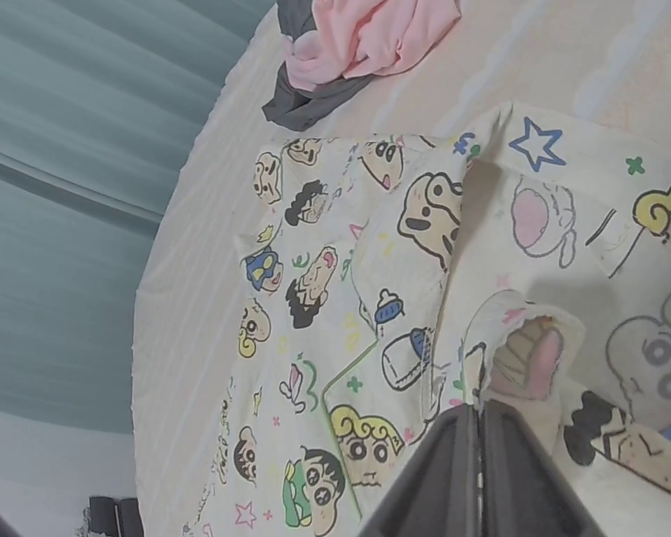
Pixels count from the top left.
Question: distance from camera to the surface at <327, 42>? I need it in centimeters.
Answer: approximately 25.9cm

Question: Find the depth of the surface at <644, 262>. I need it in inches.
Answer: approximately 3.6in

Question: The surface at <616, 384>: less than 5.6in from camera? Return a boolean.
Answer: true

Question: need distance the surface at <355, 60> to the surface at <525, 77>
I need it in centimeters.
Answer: approximately 16.0cm

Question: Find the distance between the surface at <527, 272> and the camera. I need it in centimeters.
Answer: approximately 13.3cm

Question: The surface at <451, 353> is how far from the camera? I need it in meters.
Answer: approximately 0.167m

